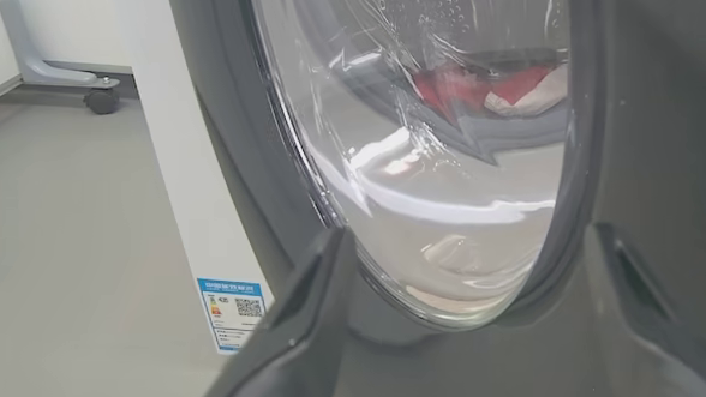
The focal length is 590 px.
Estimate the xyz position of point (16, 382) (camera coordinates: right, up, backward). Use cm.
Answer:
(-31.5, -17.4, -62.2)

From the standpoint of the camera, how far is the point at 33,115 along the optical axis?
3.417 feet

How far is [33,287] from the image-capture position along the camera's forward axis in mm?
720

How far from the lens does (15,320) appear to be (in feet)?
2.236

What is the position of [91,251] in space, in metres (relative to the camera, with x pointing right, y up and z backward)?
(-0.304, -0.062, -0.767)

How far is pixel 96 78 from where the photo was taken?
1114mm

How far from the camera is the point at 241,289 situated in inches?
24.51

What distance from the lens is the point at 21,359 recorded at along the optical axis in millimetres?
641

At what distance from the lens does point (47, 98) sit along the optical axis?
108.9 cm

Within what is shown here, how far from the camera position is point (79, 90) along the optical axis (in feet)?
3.624

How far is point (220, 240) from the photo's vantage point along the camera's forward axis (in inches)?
23.63

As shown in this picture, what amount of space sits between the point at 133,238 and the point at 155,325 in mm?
156

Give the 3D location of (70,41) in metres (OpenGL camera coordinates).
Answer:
(-0.484, 0.276, -1.111)
